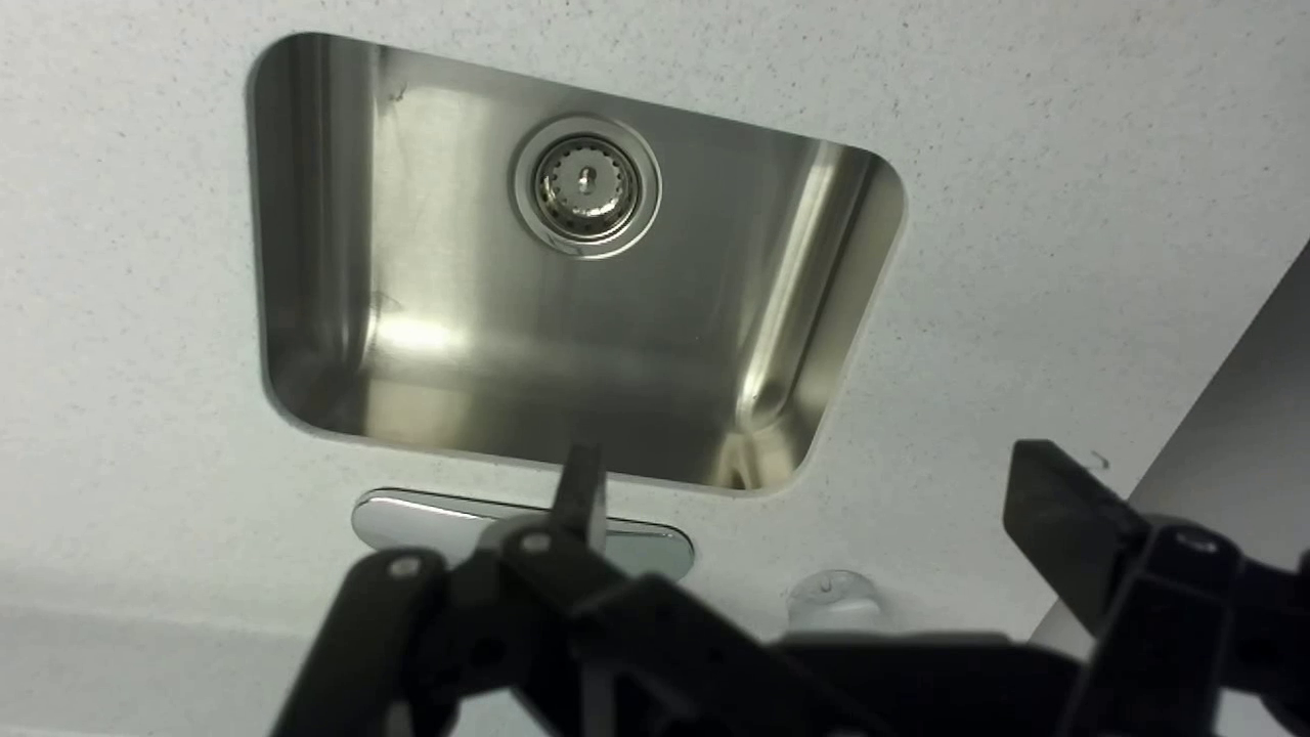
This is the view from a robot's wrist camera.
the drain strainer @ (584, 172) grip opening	4.6 in
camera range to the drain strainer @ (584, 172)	23.8 in
